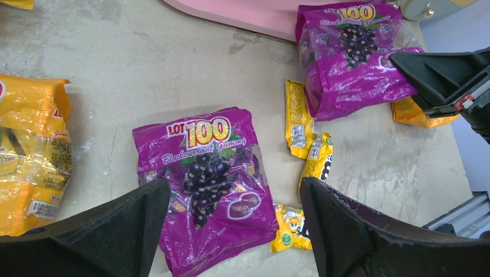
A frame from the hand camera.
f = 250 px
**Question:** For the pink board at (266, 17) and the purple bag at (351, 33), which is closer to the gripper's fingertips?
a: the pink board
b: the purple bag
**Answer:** b

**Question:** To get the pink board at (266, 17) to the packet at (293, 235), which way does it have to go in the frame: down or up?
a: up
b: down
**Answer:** b

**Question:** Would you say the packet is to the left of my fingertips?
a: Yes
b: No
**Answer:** b

